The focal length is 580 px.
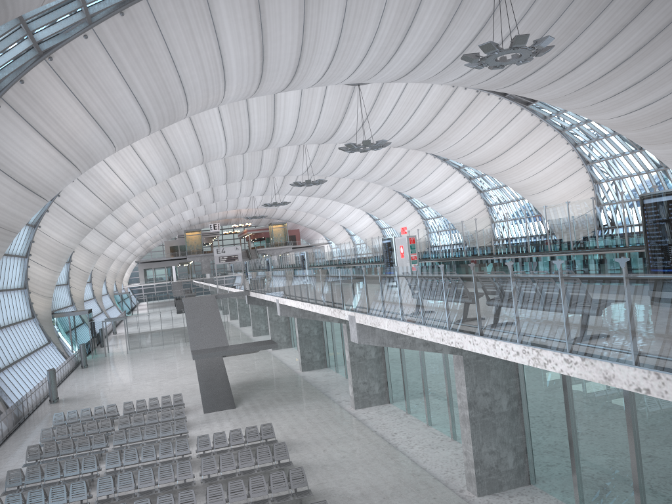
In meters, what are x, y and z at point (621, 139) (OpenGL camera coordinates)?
(23.34, 9.19, -47.54)

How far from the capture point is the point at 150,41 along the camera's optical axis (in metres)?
24.3

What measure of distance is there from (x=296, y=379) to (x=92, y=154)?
15.5 meters

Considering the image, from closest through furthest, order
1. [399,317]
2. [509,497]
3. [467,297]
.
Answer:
[467,297], [399,317], [509,497]

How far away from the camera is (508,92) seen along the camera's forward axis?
40.2 meters

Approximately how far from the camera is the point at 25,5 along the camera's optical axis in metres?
13.8

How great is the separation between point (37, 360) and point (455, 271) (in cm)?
3700

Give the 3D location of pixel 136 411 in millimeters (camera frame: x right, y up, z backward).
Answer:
(-9010, -7229, -26327)

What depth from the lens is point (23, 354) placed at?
3637 cm

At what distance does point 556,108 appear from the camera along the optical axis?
47735mm

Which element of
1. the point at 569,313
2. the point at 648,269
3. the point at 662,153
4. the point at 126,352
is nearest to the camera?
the point at 648,269

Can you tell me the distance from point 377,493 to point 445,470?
2466 millimetres

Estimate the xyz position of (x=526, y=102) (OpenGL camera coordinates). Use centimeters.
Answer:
(1585, 1241, -4838)

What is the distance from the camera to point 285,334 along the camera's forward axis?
43.9 m

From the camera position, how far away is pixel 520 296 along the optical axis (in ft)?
24.0

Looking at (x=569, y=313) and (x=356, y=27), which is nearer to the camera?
(x=569, y=313)

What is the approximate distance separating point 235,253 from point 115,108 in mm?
10352

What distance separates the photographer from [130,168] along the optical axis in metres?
43.1

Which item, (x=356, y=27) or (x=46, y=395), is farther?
(x=46, y=395)

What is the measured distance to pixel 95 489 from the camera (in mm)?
17919

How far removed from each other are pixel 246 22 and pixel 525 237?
16041 millimetres

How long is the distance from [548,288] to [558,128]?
47981mm

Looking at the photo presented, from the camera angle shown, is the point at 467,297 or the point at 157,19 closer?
the point at 467,297
